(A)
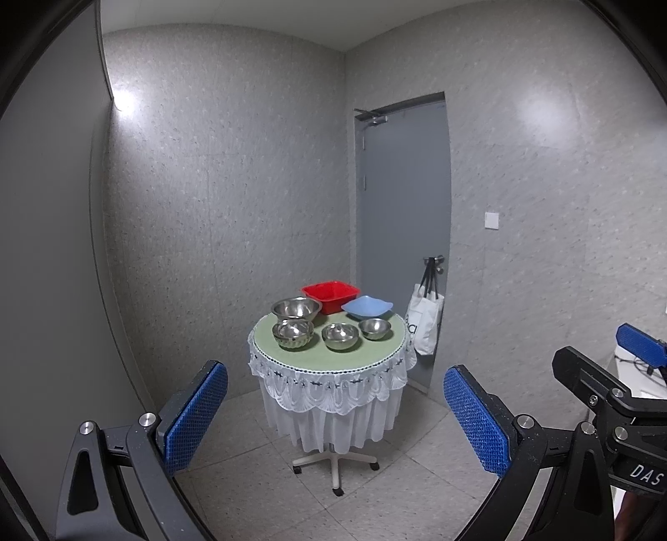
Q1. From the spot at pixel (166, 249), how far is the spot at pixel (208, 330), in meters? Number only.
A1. 0.67

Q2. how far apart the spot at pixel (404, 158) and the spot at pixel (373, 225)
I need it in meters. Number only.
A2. 0.61

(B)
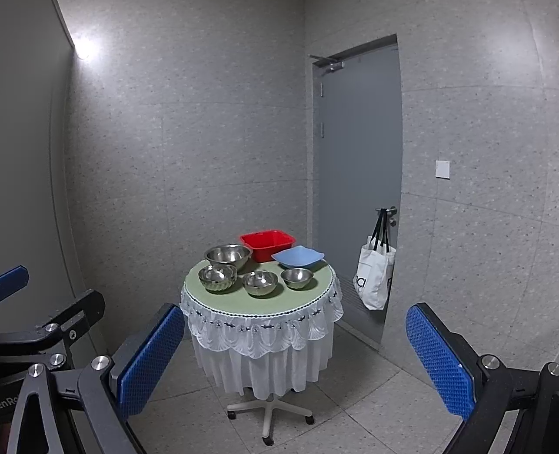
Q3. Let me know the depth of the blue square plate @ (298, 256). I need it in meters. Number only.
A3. 1.12

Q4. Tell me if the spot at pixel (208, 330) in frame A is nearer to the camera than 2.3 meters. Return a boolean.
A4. True

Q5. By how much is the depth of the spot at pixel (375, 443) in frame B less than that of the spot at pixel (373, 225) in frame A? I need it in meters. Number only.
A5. 0.98

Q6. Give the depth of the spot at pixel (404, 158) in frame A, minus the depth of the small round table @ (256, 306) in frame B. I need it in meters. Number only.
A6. 0.72

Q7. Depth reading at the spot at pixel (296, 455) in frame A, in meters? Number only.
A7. 1.42

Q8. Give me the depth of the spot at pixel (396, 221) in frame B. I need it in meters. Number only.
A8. 1.54

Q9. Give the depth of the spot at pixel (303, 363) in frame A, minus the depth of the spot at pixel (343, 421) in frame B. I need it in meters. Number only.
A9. -0.24

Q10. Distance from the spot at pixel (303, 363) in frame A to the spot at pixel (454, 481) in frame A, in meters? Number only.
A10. 1.25

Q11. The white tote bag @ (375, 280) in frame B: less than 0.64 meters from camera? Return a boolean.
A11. False

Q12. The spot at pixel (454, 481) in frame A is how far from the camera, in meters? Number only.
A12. 1.11

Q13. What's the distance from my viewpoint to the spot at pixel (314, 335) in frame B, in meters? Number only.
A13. 0.84

